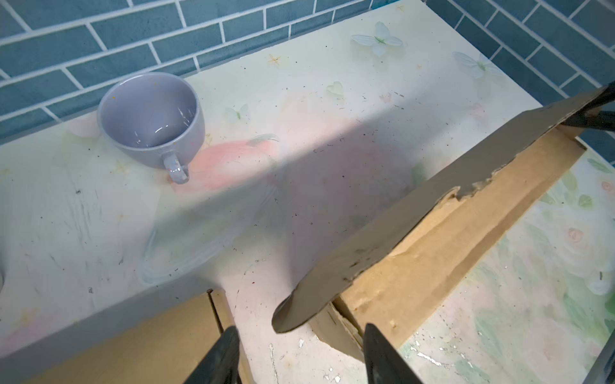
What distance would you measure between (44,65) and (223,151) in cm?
26.5

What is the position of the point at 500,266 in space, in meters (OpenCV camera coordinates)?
(0.313, 0.082, 0.333)

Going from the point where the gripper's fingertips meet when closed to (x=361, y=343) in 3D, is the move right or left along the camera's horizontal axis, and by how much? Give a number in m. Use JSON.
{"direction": "right", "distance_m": 0.034}

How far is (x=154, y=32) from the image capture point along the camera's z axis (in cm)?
35.2

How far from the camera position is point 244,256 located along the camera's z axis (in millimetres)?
298

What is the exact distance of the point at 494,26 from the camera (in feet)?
1.75

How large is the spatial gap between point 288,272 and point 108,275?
9.02 inches

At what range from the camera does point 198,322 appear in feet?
0.72

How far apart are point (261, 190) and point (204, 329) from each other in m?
0.19

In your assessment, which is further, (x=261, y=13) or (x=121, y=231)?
(x=261, y=13)

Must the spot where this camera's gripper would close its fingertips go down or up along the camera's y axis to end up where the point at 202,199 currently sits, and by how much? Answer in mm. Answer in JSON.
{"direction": "up", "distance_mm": 65}

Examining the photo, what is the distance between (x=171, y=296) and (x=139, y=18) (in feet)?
1.27

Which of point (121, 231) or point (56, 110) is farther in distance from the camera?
point (56, 110)

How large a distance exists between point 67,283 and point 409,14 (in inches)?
32.83

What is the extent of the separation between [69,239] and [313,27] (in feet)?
1.98

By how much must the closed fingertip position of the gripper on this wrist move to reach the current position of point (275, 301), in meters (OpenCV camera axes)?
(-0.030, 0.062, 0.189)

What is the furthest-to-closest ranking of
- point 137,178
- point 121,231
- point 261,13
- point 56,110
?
1. point 261,13
2. point 56,110
3. point 137,178
4. point 121,231

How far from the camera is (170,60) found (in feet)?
1.30

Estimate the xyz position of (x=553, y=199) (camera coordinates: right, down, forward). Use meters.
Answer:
(0.458, -0.018, 0.389)

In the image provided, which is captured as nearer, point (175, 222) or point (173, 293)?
point (173, 293)

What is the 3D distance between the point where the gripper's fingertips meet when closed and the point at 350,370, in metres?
0.23

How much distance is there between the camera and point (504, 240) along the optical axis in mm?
349

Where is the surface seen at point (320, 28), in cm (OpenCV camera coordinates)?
(5.2, -41.5, 52.8)

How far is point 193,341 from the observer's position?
214 millimetres

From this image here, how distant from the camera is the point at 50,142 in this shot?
328 millimetres

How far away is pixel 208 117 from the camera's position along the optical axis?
0.37m

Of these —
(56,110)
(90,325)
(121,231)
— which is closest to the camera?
(90,325)
